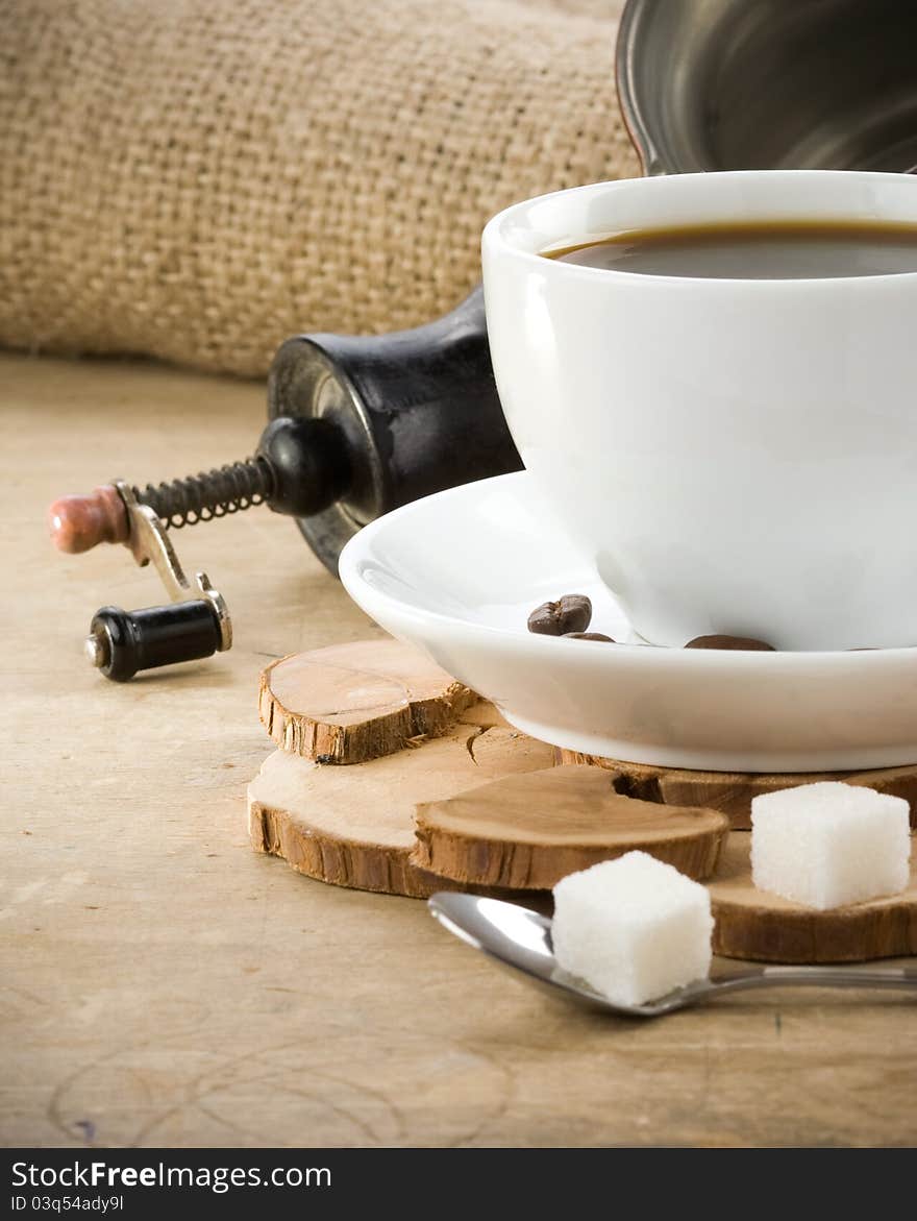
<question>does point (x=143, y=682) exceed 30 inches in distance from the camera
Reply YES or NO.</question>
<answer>NO.</answer>
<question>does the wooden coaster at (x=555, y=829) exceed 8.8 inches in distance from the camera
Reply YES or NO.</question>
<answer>YES.</answer>
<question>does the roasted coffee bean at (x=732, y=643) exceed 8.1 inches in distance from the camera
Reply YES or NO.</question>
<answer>YES.</answer>
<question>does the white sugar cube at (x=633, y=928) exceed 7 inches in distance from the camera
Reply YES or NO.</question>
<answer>YES.</answer>
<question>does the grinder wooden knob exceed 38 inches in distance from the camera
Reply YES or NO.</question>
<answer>NO.</answer>
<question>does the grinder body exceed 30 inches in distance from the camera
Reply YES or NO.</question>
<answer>NO.</answer>
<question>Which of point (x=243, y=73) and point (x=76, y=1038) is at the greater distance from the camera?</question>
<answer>Point (x=243, y=73), it's more distant.</answer>
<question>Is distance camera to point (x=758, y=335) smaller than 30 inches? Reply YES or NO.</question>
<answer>YES.</answer>
